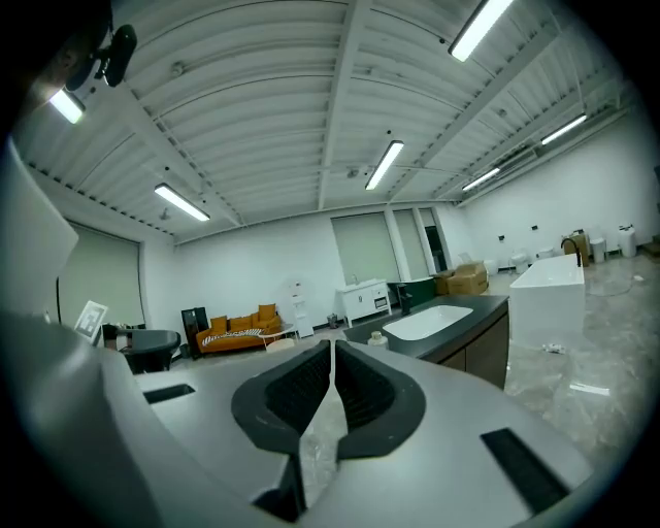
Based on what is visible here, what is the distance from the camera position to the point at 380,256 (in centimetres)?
410.9

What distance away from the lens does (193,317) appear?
2.849 metres

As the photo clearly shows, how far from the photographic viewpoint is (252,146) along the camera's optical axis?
1.619 metres

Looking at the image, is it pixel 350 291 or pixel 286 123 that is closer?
pixel 286 123

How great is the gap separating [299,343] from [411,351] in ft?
8.627

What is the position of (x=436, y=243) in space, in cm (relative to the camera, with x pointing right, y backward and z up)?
(337.5, -451.0, 71.8)

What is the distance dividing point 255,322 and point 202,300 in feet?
5.160

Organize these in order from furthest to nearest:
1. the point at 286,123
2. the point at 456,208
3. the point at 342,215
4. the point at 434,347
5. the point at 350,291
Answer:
1. the point at 456,208
2. the point at 342,215
3. the point at 350,291
4. the point at 286,123
5. the point at 434,347

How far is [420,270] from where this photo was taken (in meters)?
4.279

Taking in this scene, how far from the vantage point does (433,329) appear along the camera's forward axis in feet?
2.578

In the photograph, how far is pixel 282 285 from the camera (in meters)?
3.494

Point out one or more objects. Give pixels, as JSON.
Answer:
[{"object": "bottle", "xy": [378, 337]}]

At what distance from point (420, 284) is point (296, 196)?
3383 mm

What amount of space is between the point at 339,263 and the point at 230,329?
2998 millimetres

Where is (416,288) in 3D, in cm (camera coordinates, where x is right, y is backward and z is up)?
(186.9, -325.1, -50.4)

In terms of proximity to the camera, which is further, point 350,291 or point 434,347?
point 350,291

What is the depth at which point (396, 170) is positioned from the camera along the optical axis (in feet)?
9.341

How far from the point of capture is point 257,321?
312.3 centimetres
